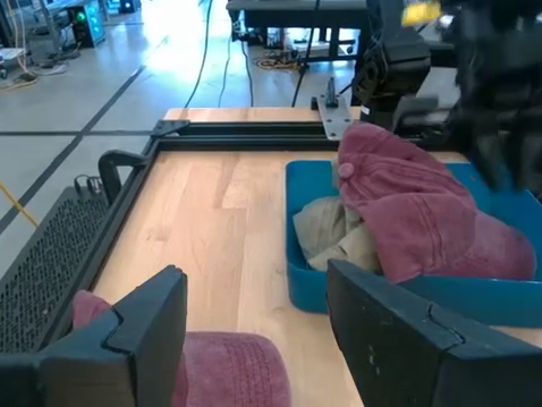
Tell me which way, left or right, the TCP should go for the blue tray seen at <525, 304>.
Right

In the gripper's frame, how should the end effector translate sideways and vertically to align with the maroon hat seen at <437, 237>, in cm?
15.8 centimeters right and 6.3 centimeters down

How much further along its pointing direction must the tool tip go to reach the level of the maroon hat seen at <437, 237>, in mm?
162 millimeters

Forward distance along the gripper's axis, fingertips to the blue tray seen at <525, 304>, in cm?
15.7 centimeters

